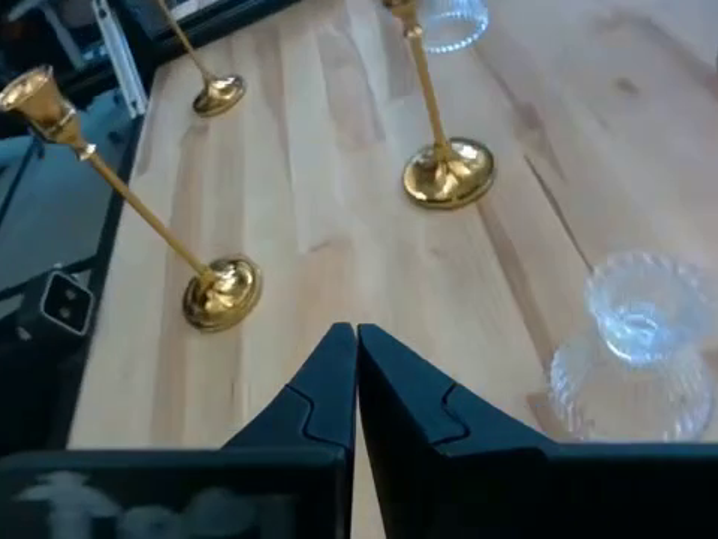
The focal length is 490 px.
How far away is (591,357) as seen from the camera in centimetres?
25.9

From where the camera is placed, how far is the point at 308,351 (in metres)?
0.312

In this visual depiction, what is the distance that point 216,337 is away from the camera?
342mm

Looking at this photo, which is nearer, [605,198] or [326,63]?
[605,198]

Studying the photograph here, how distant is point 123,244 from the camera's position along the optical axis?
0.439 m

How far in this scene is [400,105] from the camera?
429 millimetres

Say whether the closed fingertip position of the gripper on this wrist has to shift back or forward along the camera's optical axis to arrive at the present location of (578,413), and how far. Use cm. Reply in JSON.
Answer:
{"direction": "forward", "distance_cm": 13.5}

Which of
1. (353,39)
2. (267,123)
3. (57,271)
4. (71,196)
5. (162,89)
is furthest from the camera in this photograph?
(71,196)

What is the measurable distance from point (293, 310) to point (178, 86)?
1.357ft

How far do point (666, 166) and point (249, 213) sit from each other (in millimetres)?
298

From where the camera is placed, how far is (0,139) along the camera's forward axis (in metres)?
2.818

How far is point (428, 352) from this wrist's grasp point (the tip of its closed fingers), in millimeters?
184

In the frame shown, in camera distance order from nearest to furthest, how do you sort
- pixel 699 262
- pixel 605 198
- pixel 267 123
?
pixel 699 262 → pixel 605 198 → pixel 267 123

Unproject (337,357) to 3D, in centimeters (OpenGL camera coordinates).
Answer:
(-0.4, -1.5, -8.6)

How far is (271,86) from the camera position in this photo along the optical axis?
52.1 cm

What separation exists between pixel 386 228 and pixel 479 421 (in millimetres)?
290

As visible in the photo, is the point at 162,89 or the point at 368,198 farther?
the point at 162,89

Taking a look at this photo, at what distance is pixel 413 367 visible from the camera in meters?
0.083

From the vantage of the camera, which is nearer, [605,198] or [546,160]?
[605,198]

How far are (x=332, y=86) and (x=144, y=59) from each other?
0.323 metres

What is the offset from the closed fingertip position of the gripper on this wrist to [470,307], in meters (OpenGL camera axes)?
(0.064, -0.005, -0.186)

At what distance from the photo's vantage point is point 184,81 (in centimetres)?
59.9

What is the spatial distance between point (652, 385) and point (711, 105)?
0.654 ft

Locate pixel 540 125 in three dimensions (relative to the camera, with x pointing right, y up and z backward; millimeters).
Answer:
(131, 105, -363)

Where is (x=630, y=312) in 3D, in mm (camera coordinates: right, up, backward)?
(96, -15, -182)

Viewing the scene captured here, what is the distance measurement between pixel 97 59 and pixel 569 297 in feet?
2.335

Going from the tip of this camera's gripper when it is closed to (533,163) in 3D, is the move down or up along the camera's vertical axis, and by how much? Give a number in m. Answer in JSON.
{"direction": "up", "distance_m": 0.090}
